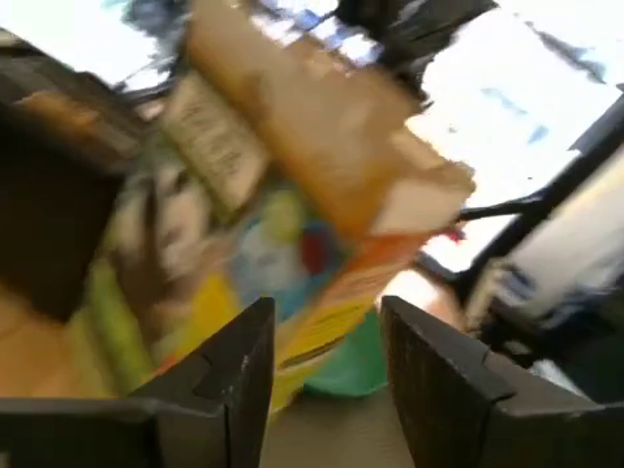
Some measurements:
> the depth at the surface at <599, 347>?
Approx. 85.6 cm
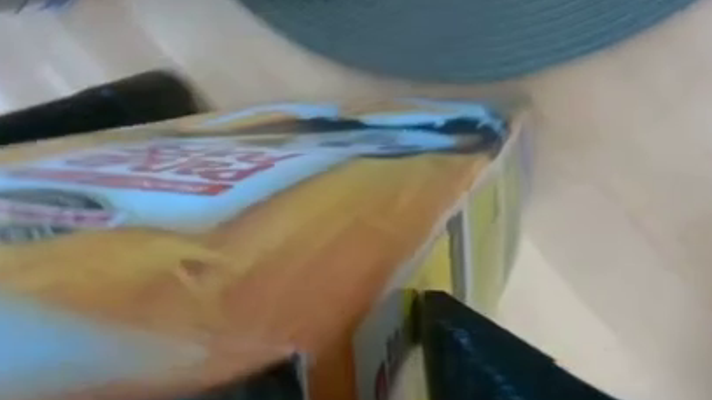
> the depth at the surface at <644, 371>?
Approx. 32.2 cm
